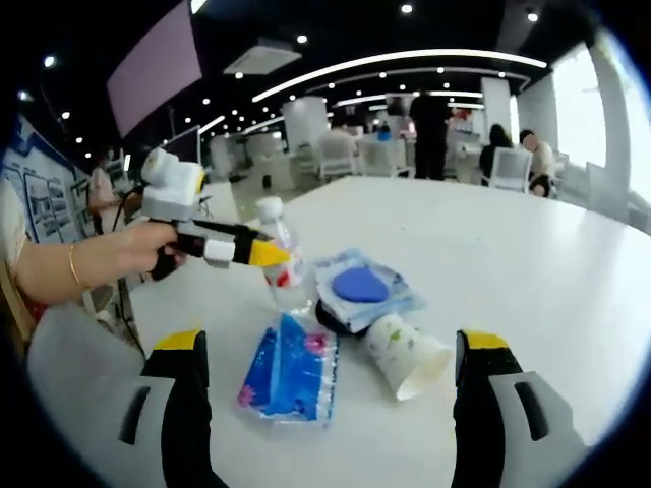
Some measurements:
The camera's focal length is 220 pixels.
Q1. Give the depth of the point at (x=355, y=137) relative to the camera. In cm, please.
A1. ~288.5 centimetres

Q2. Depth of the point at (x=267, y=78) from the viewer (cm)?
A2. ~361.6 centimetres

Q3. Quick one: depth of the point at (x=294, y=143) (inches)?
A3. ~190.1 inches

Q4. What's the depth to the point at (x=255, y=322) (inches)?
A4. ~11.8 inches

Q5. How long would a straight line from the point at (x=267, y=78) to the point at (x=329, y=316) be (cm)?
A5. ~512.1 centimetres

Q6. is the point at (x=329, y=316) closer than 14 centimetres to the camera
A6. no

